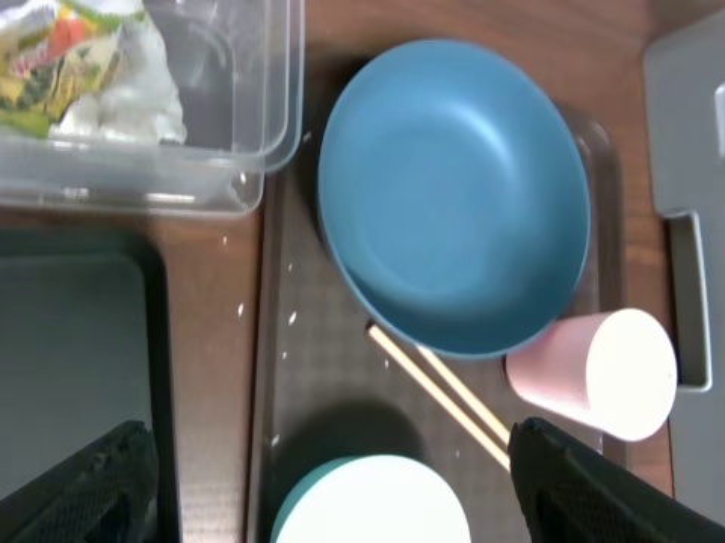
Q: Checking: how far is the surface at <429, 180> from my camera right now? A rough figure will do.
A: 36 cm
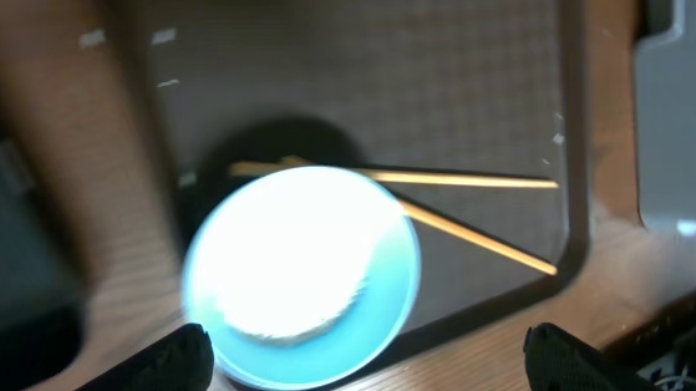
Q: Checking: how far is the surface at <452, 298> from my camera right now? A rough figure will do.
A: 30 cm
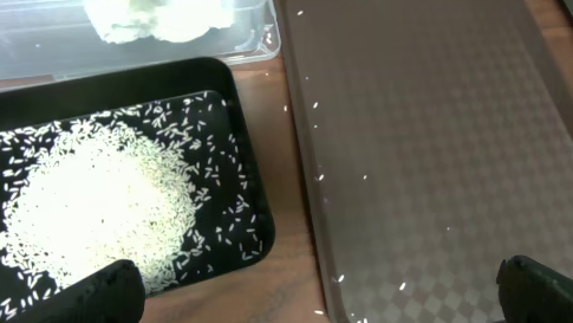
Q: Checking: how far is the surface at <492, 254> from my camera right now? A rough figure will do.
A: 33 cm
